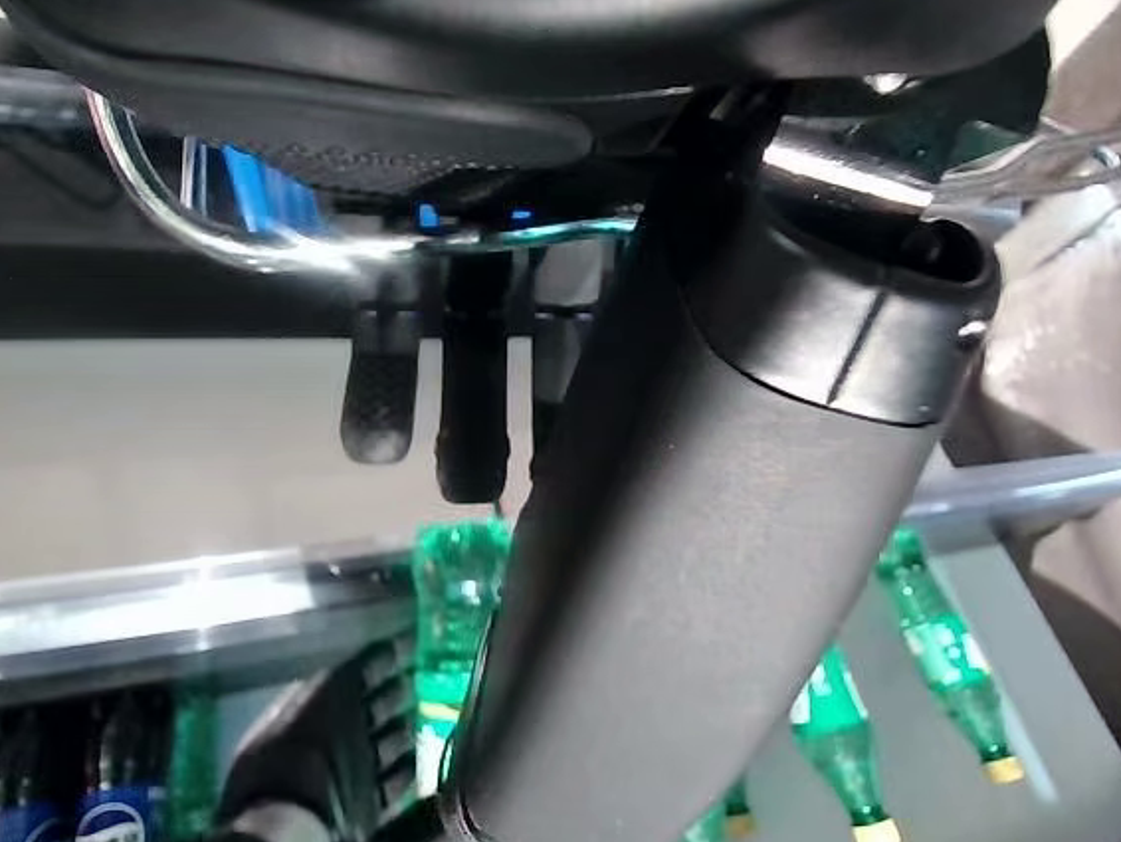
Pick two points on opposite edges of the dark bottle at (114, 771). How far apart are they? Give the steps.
True span ≈ 4.9 cm
Endpoints: (86, 769), (155, 774)
Span in pixels = sqrt((155 - 86)^2 + (774 - 769)^2) = 69 px
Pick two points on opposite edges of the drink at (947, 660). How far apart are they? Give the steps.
True span ≈ 5.8 cm
Endpoints: (921, 675), (977, 644)
Span in pixels = sqrt((977 - 921)^2 + (675 - 644)^2) = 64 px
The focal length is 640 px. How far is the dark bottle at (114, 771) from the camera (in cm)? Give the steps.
Distance from the camera = focal length * true span / span in pixels = 640 * 4.9 / 69 = 45.4 cm
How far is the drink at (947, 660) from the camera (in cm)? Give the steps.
Distance from the camera = focal length * true span / span in pixels = 640 * 5.8 / 64 = 58.0 cm
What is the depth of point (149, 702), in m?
0.496
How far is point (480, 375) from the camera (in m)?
0.179
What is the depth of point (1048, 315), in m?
0.998
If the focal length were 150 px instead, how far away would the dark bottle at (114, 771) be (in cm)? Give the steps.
Distance from the camera = focal length * true span / span in pixels = 150 * 4.9 / 69 = 10.7 cm
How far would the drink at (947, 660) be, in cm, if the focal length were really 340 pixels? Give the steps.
Distance from the camera = focal length * true span / span in pixels = 340 * 5.8 / 64 = 30.8 cm
